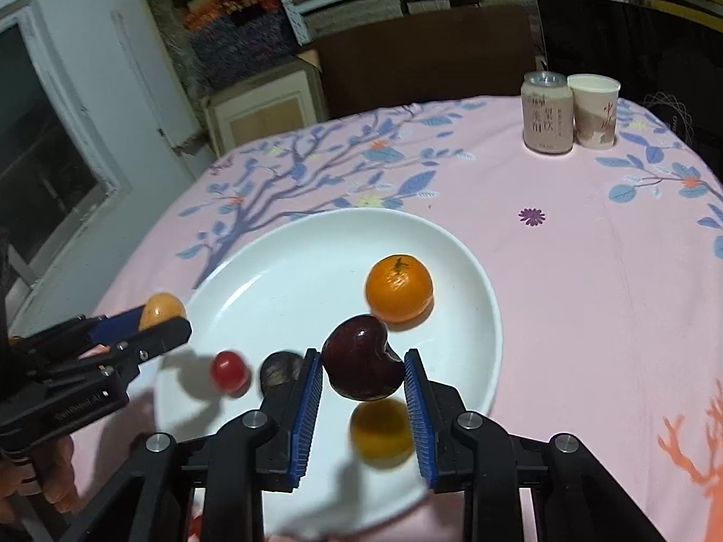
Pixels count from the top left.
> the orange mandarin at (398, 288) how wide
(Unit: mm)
I'd put it at 46 mm.
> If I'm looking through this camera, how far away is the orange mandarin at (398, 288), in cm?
20.6 cm, roughly.
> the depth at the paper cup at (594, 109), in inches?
Estimated at 10.8 in.
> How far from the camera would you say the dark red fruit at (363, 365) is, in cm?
The depth is 11.1 cm.
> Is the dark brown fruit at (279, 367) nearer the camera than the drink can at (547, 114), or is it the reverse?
It's the dark brown fruit.
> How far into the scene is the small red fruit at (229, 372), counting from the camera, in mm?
About 211 mm from the camera.
